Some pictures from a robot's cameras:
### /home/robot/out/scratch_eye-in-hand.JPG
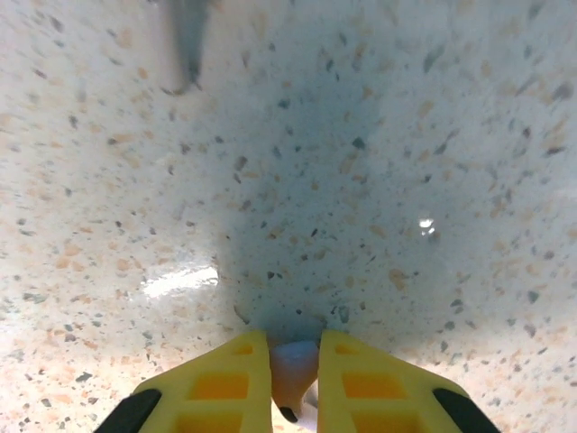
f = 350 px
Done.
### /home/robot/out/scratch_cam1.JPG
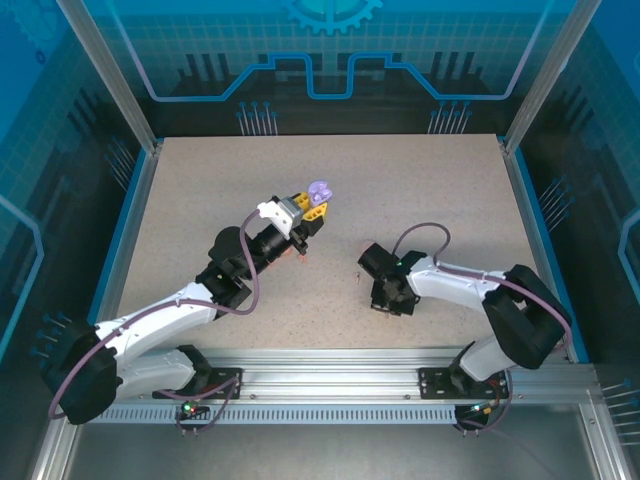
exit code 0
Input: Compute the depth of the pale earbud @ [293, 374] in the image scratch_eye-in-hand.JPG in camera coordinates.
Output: 85 mm
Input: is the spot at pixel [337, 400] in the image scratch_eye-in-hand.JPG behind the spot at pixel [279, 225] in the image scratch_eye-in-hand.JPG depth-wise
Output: nope
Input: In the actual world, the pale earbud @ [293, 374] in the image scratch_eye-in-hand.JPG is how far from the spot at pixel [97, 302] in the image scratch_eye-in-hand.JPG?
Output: 55 mm
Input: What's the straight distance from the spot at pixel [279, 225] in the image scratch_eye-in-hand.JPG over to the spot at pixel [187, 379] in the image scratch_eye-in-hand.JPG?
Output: 37 mm
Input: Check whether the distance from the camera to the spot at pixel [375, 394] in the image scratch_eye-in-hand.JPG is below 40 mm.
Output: nope
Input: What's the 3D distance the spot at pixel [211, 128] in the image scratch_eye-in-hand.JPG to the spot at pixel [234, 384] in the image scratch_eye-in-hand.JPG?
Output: 54 mm
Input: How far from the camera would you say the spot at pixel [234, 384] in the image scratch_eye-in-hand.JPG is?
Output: 72 mm
